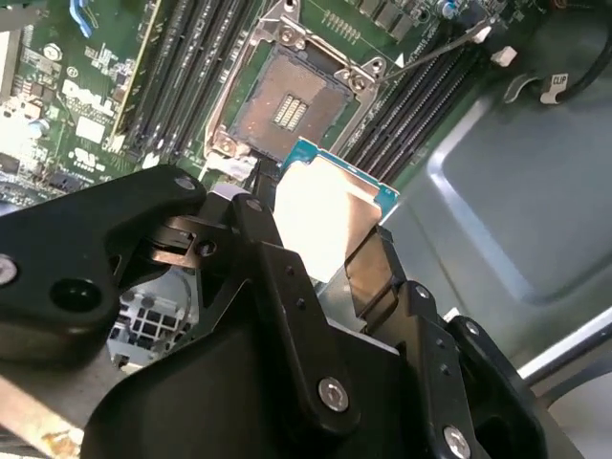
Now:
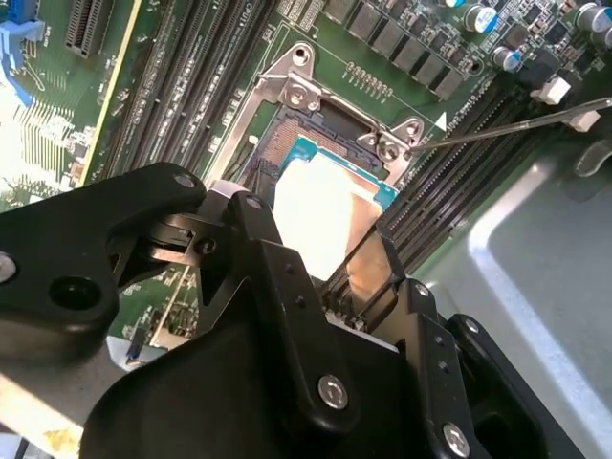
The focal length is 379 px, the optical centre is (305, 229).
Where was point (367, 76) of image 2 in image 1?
[340, 21]
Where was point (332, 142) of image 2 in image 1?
[314, 75]
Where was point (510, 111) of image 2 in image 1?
[451, 51]
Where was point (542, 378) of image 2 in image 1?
[468, 247]
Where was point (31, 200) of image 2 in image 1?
[78, 123]
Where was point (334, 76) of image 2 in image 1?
[315, 20]
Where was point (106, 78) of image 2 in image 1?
[144, 19]
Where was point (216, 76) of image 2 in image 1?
[226, 19]
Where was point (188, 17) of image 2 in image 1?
out of view
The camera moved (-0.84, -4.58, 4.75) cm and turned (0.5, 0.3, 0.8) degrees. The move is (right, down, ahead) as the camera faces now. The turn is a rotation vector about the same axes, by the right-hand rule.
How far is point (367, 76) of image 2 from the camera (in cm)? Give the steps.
In image 1: (340, 21)
Lens distortion: small
Without the rotation = (340, 21) rotated by (-0.5, -0.3, -0.8) degrees = (335, 25)
Parallax in y = 25 − 76 = -51 px
Pixels from centre = 25 − 229 = -204 px
Depth = (focal length × move down − pixels from centre × move ahead) / parallax = (379 × (-4.58) − (-204) × 4.75) / (-51) = (-1735.82 − (-969)) / (-51) = -766.82 / (-51) = 15.0 cm
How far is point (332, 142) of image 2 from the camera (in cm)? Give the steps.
In image 1: (314, 75)
Lens distortion: small
Without the rotation = (314, 75) rotated by (-0.5, -0.3, -0.8) degrees = (310, 79)
Parallax in y = 79 − 142 = -63 px
Pixels from centre = 79 − 229 = -150 px
Depth = (focal length × move down − pixels from centre × move ahead) / parallax = (379 × (-4.58) − (-150) × 4.75) / (-63) = (-1735.82 − (-712.5)) / (-63) = -1023.32 / (-63) = 16.2 cm
